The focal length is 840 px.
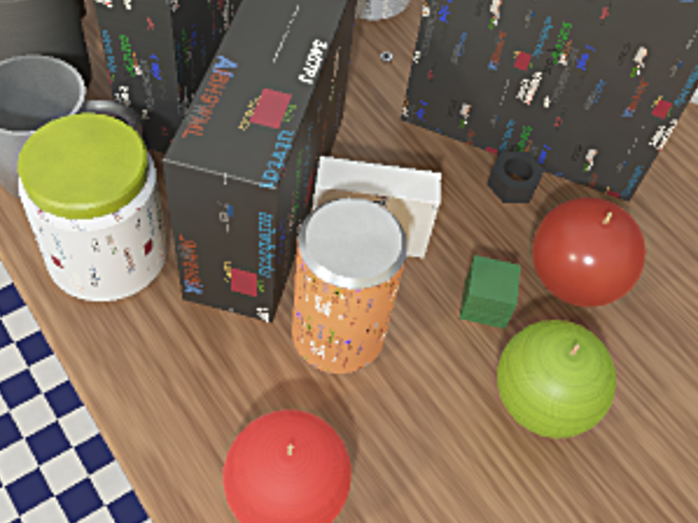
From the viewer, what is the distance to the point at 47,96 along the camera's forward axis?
0.655 meters

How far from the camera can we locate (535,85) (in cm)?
64.0

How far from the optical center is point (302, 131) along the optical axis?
20.32 inches

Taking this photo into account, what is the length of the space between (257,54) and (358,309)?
173mm

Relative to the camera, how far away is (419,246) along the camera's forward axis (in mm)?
637

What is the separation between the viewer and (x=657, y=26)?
0.561 meters

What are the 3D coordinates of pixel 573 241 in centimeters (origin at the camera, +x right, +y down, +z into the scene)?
(15.7, -1.4, 58.6)

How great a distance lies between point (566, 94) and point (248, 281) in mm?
280

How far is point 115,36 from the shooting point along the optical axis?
58.6cm

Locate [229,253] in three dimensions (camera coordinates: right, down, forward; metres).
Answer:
(-0.076, -0.005, 0.544)

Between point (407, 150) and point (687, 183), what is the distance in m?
0.244

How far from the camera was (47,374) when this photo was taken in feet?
4.908

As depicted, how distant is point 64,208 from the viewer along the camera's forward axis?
0.514 m

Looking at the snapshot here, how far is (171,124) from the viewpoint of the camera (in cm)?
65.2

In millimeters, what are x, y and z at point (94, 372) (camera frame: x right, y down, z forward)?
(-171, 74, 575)
